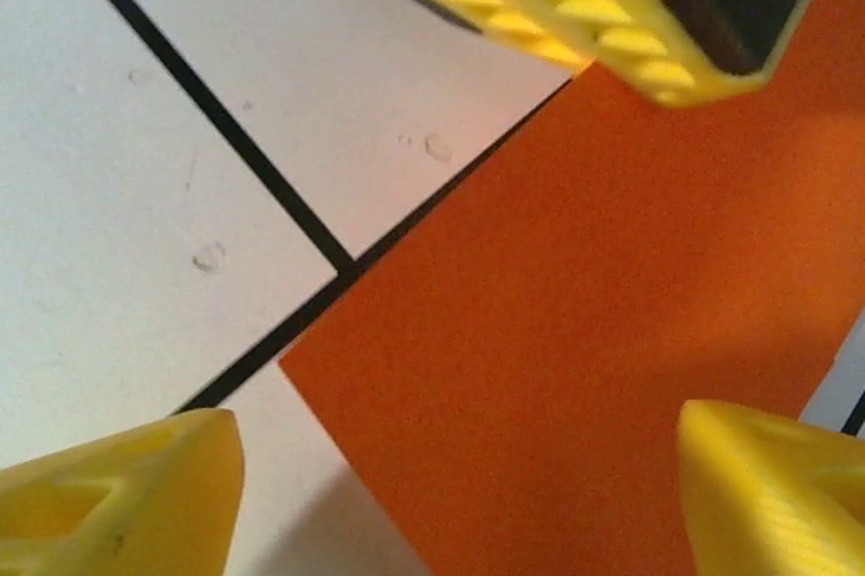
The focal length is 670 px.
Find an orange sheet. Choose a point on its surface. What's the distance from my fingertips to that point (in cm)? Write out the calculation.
Where the fingertips would meet: pixel (455, 441), depth: about 9.3 cm
Orange sheet: pixel (640, 257), depth: about 13.8 cm
Ahead = object depth - fingertip depth = 13.8 - 9.3 = 4.5 cm
Right of the fingertips: about 3.9 cm
Down from the fingertips: about -2.2 cm
Straight-line distance = sqrt(ahead^2 + right^2 + down^2) = sqrt(4.5^2 + 3.9^2 + (-2.2)^2) = 6.3 cm
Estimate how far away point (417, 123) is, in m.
0.134
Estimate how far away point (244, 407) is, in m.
0.109
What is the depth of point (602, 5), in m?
0.069
